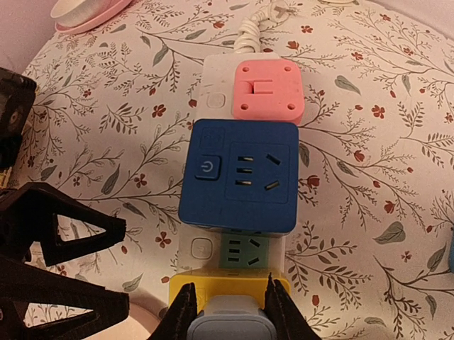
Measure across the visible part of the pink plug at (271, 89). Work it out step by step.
Real size ~ 5.4 cm
Endpoints: (234, 86), (302, 93)
Size in the image = sqrt((302 - 234)**2 + (93 - 86)**2) = 68 px
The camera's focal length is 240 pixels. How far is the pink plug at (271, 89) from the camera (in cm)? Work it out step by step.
Depth = focal length * real size / size in the image = 240 * 5.4 / 68 = 19.1 cm
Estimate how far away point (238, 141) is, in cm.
12.7
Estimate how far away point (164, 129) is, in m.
0.242
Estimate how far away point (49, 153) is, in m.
0.259
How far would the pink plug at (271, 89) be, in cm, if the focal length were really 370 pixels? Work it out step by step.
Depth = focal length * real size / size in the image = 370 * 5.4 / 68 = 29.4 cm
